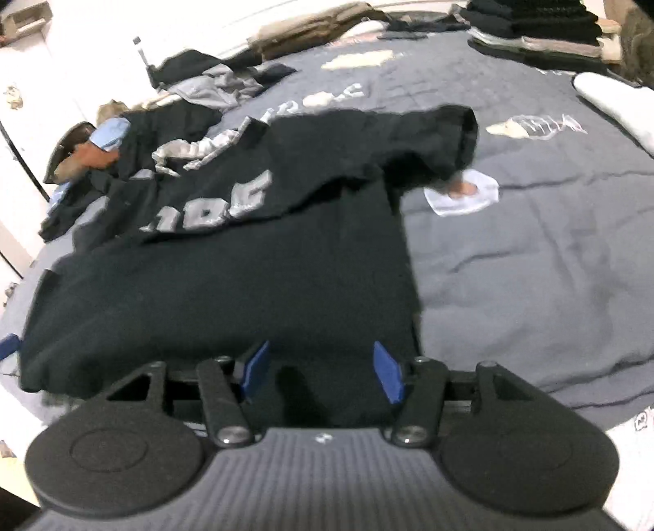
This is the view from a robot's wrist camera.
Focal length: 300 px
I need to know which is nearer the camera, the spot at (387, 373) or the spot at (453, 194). The spot at (387, 373).
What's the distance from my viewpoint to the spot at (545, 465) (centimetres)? Approx. 3.8 cm.
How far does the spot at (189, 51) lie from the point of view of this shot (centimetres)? Approx. 65.4 cm.
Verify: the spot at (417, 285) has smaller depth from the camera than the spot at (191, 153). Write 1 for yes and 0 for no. 1
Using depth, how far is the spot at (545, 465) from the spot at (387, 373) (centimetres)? Approx. 6.8 cm.
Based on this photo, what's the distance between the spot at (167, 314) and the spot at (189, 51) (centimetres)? Approx. 86.0 cm.
